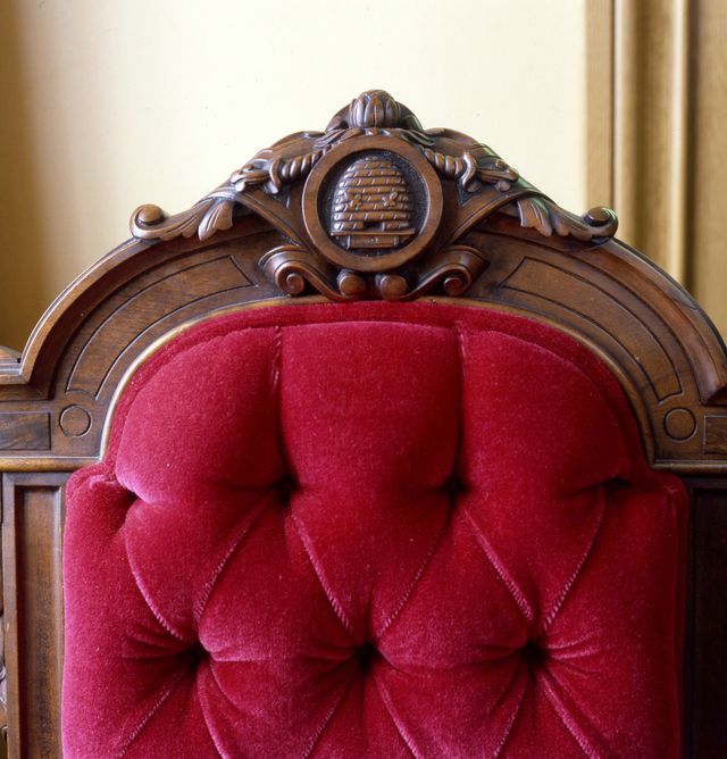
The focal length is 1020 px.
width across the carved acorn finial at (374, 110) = 38 millimeters
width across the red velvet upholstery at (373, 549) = 437 millimeters
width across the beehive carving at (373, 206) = 59 millimeters
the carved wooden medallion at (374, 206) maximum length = 356 millimeters
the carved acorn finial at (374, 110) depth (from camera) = 764 millimeters
